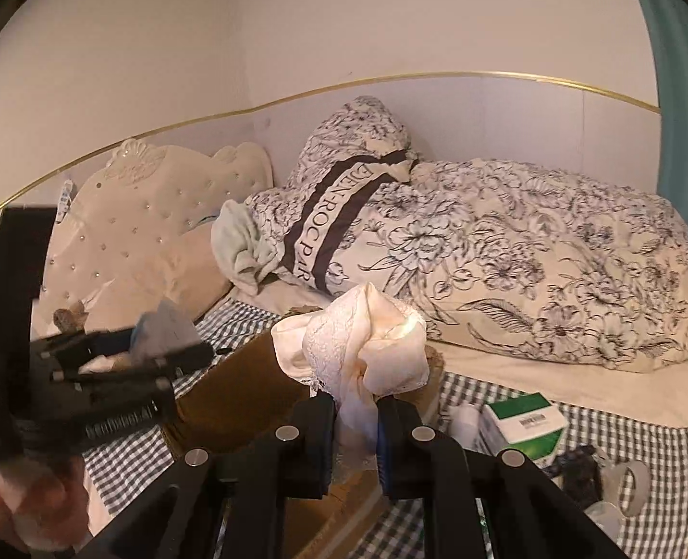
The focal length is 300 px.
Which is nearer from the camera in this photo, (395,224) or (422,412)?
(422,412)

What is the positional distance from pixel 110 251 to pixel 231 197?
72.2 cm

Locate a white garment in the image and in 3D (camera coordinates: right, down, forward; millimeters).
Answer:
[364,343], at (7, 22, 101)

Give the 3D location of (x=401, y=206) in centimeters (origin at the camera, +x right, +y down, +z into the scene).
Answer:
(11.5, -14.9, 58.5)

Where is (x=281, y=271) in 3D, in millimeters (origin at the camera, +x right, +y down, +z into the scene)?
(-163, -22, 768)

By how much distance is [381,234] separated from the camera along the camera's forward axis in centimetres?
55.1

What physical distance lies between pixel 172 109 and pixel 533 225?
1.679 metres

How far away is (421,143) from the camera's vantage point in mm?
1130

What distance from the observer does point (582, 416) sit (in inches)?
12.17

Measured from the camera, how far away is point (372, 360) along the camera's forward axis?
0.098 meters

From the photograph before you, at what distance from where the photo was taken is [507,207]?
0.549 m

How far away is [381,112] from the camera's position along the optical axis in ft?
3.039

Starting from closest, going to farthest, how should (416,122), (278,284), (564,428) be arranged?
1. (564,428)
2. (278,284)
3. (416,122)

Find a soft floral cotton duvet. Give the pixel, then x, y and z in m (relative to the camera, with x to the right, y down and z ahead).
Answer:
(546, 266), at (0.362, -0.030, 0.442)

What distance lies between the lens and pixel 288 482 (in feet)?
0.210

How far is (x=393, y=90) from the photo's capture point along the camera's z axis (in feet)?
3.533

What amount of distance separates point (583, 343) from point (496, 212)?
0.309m

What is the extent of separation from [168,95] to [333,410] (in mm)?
1757

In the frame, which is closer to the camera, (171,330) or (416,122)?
(171,330)
